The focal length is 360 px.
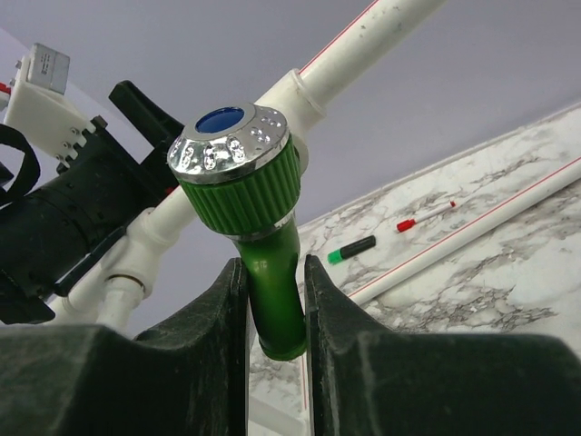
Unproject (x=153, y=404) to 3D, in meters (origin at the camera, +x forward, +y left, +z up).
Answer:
(0.052, 0.021, -0.027)

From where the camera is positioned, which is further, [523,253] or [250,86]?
[250,86]

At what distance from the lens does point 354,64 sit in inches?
7.34

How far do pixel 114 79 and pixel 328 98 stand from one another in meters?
0.673

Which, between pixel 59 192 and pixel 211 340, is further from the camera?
pixel 59 192

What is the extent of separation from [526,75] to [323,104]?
50.6 centimetres

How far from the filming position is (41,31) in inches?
26.30

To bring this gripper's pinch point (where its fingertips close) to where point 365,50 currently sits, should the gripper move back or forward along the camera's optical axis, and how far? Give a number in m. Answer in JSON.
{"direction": "forward", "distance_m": 0.033}

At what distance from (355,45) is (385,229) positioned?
20.70 inches

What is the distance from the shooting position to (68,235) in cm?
22.6

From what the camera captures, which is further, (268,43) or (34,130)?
(268,43)

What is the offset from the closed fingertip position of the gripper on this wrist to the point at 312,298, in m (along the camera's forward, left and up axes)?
(-0.050, -0.011, -0.002)

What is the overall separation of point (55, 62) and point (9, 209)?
0.115m

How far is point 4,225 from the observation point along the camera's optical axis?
207 mm

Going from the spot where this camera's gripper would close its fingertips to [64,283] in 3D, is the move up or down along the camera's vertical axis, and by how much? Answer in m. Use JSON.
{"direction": "down", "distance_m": 0.021}

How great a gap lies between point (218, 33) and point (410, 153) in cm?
41.2

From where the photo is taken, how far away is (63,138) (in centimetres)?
26.5

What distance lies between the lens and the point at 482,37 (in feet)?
1.699

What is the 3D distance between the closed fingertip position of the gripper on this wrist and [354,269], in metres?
0.540

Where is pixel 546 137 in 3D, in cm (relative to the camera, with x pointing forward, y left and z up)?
(54.2, -38.9, 12.8)

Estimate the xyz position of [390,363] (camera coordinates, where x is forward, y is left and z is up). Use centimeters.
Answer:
(3.1, -0.9, -1.3)

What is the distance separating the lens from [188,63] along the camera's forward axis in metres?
0.647

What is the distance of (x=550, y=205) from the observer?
471 millimetres

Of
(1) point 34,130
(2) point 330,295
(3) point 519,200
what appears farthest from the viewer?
(3) point 519,200

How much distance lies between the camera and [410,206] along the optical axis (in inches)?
26.21

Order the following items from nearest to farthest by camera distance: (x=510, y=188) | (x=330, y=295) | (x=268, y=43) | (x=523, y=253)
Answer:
1. (x=330, y=295)
2. (x=523, y=253)
3. (x=510, y=188)
4. (x=268, y=43)

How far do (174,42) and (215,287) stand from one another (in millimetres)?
643
